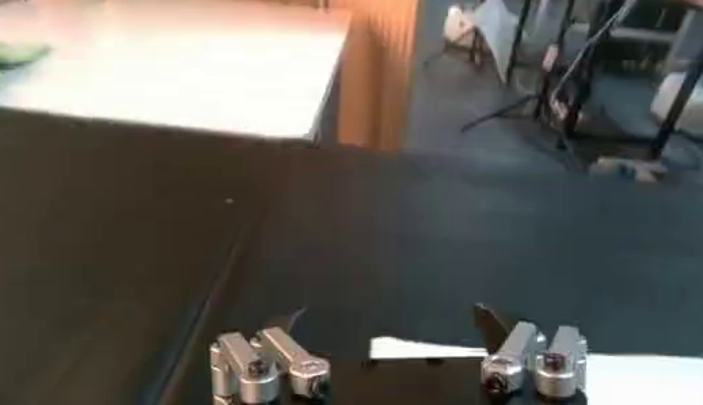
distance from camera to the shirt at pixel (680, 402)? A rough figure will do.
It's about 25 cm away.
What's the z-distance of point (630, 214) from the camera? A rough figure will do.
It's 40 cm away.
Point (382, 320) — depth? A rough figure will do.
28 cm from the camera.
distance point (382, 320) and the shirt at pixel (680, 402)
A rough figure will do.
Estimated: 18 cm.
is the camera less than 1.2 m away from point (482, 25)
No
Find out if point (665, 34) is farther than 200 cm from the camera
Yes
